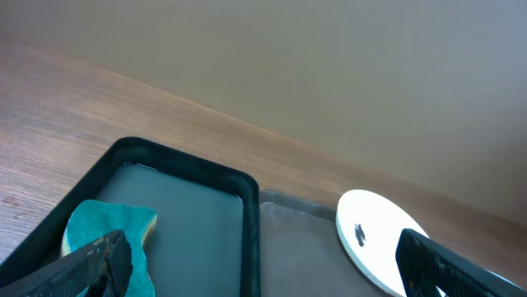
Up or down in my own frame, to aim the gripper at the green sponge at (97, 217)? Down.
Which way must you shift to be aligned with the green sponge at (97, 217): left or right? Left.
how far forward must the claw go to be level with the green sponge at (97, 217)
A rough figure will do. 4in.
